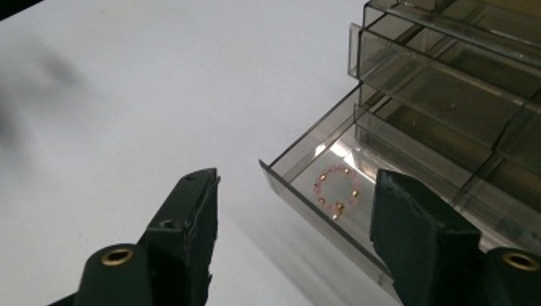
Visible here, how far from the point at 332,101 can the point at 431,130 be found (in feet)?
0.329

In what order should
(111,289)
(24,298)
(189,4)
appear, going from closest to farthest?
(111,289), (24,298), (189,4)

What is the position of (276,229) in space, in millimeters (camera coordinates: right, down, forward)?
(3, 49, 218)

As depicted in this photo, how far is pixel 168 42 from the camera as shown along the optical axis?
0.372 m

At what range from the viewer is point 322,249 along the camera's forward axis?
0.675 ft

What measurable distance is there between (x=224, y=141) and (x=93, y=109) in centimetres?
14.5

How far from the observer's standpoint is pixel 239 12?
1.257ft

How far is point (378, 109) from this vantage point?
0.685 ft

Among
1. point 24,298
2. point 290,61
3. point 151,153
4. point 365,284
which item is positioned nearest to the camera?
point 365,284

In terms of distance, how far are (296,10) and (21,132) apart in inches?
11.61

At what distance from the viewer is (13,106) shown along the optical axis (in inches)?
13.78

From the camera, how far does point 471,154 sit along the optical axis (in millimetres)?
178

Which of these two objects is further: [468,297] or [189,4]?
[189,4]

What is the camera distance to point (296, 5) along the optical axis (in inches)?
14.55

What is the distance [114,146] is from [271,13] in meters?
0.209

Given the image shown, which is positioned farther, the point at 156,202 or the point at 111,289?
the point at 156,202

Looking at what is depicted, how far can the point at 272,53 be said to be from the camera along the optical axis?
32.7 cm

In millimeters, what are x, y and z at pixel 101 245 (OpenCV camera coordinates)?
(-116, 64, 232)

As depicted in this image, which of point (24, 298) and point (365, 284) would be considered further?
point (24, 298)

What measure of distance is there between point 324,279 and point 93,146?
0.724 ft

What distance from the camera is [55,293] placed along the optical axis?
21.6cm

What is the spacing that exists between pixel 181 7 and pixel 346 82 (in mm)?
237

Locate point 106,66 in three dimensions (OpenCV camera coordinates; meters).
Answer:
(-0.173, -0.091, 0.364)
